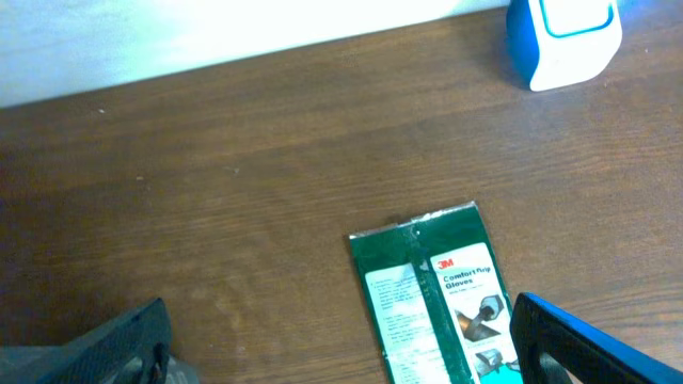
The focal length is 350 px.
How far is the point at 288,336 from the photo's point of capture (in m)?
0.359

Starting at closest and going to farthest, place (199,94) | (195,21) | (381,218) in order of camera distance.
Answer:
(381,218), (195,21), (199,94)

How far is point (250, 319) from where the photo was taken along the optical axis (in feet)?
1.210

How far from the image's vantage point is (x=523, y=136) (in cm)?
40.8

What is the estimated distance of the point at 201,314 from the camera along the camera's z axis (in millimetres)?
375

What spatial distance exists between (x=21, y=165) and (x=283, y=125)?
1.184ft

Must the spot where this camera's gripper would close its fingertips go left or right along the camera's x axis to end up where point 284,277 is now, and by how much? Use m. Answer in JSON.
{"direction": "left", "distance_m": 0.062}

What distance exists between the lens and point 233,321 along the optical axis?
37.0 centimetres

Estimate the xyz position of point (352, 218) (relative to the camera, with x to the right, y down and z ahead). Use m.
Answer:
(0.012, 0.029, 0.394)

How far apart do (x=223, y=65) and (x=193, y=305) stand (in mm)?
321

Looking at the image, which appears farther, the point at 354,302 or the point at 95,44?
the point at 95,44

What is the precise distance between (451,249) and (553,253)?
10.7 cm

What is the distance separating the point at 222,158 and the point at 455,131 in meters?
0.289

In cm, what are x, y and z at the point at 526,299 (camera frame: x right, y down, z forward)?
(4.8, 2.8, 9.0)

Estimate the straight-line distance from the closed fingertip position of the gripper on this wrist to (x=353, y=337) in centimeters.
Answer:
28.2

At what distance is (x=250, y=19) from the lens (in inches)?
17.02

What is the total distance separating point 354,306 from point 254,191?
0.178 metres

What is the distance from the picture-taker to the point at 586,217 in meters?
0.370

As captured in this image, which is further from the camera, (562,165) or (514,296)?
(562,165)

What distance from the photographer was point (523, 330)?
9.0 centimetres

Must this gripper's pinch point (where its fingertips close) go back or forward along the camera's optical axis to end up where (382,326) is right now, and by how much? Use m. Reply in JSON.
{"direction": "forward", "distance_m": 0.249}

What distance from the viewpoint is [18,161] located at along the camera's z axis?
1.525ft

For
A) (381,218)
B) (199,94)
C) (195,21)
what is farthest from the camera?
(199,94)

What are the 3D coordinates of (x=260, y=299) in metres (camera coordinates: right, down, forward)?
(-0.088, 0.115, 0.374)

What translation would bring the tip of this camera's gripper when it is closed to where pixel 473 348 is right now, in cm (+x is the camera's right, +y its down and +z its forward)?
(12.4, 11.2, 22.7)

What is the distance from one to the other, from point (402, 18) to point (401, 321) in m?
0.385

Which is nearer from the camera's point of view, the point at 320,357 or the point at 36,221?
the point at 320,357
